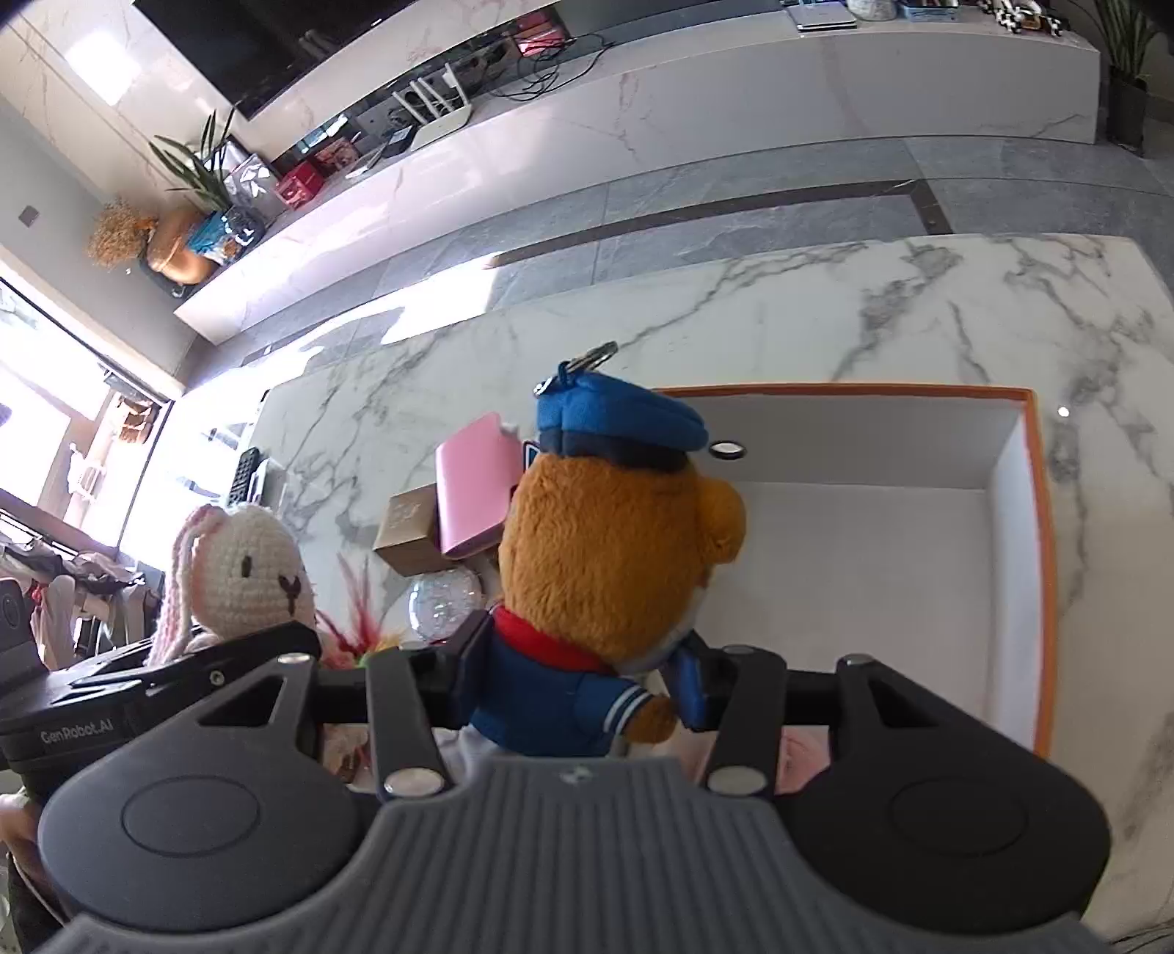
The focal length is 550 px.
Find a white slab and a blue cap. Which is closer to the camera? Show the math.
White slab: pixel (743, 84), depth: about 96.4 cm
Blue cap: pixel (588, 415), depth: about 10.9 cm
Compare the depths: 10.9 < 96.4
Closer to the camera: blue cap
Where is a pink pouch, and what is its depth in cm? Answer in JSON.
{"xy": [478, 461], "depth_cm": 41.3}
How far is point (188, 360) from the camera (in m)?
2.19
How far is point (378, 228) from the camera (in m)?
1.53
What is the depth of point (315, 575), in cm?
52.8
